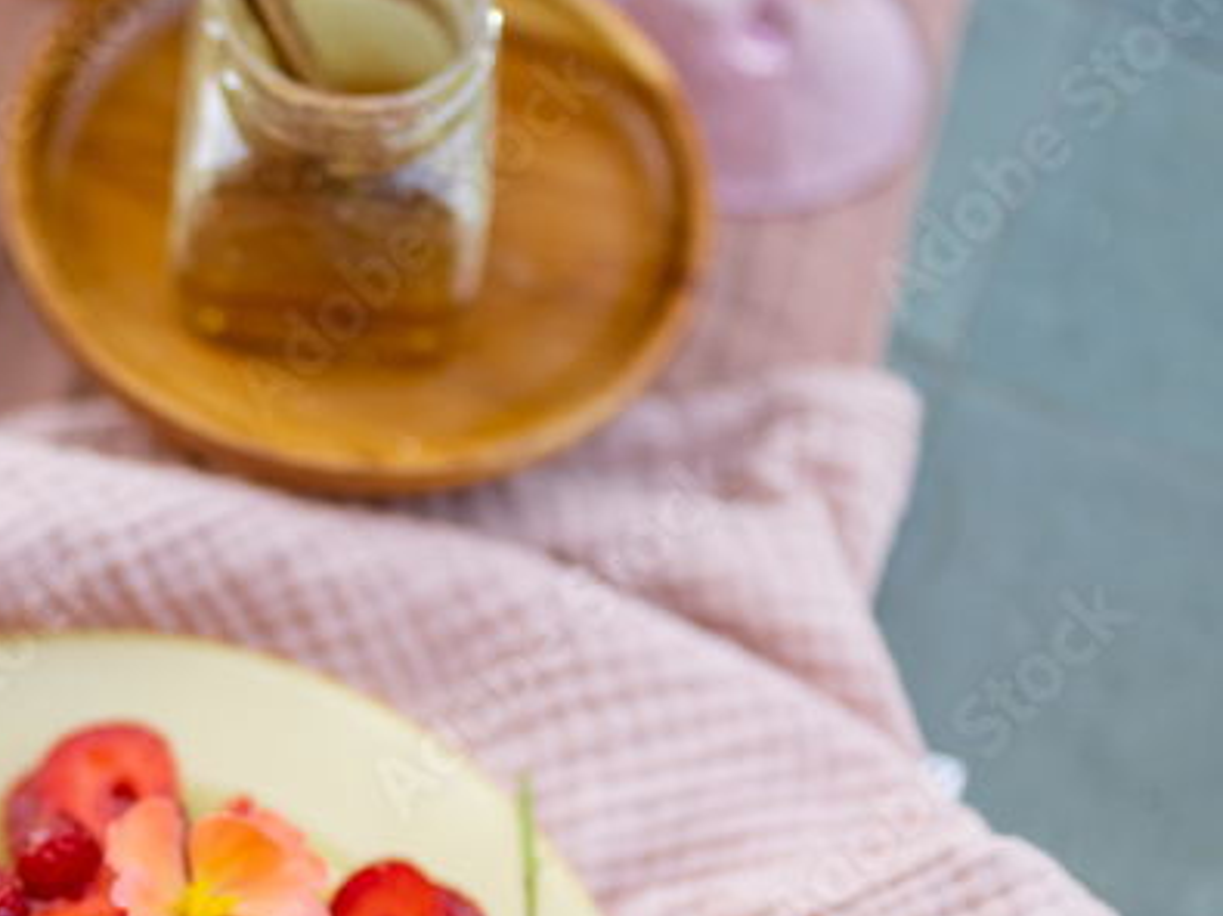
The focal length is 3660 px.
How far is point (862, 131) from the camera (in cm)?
76.9
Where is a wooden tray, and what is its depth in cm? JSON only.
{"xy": [329, 397], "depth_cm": 71.7}
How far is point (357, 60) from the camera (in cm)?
69.8
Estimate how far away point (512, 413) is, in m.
0.716
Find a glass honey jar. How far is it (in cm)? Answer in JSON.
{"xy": [339, 150], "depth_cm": 67.4}
